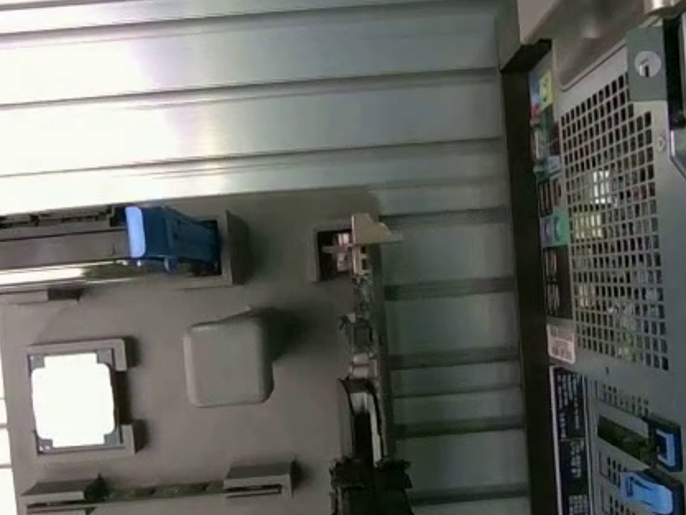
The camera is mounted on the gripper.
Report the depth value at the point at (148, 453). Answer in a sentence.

In camera coordinates, the point at (148, 453) has a depth of 360 millimeters.

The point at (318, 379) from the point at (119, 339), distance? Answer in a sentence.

The point at (119, 339) lies at a distance from the point at (318, 379) of about 112 millimeters.

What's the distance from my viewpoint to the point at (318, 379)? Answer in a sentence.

The distance between the lens and the point at (318, 379) is 365 millimeters.

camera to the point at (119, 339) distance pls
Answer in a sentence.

The depth of the point at (119, 339) is 350 millimeters.

